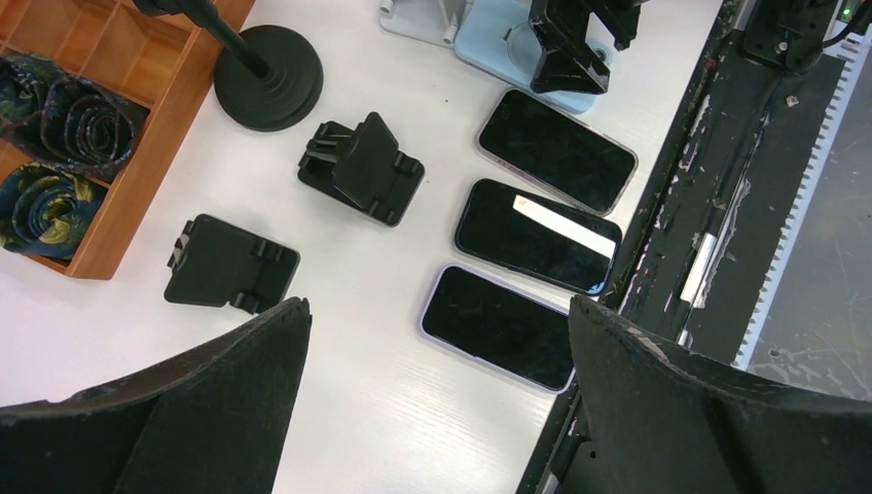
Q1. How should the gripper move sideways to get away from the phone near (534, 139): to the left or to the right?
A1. left

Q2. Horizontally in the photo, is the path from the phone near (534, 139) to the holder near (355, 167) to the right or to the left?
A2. left

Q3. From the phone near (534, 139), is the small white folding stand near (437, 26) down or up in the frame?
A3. up

